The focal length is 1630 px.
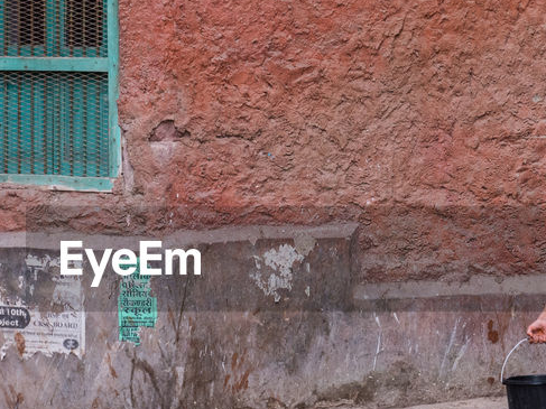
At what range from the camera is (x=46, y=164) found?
955 centimetres

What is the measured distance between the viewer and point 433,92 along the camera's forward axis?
9.73m

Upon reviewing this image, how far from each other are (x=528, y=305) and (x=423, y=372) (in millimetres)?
780

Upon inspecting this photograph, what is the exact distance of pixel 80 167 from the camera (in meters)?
9.52

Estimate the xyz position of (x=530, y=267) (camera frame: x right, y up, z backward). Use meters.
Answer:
(1.56, -0.38, -9.91)

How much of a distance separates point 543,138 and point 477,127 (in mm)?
421

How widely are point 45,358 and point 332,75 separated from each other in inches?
91.8

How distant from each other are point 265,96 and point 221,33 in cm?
45

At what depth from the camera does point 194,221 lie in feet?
30.9

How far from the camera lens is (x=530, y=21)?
9.84 metres

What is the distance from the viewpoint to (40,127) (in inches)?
376

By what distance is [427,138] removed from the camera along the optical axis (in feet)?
31.9

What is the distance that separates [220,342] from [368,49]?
6.34 feet

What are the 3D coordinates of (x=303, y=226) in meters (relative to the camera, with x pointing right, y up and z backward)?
(0.18, -0.13, -9.53)

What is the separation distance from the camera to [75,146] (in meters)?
9.52

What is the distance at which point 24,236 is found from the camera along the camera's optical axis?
929 centimetres

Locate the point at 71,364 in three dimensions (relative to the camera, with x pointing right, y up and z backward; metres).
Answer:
(-1.13, -0.89, -9.07)

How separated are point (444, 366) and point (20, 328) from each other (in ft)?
8.25
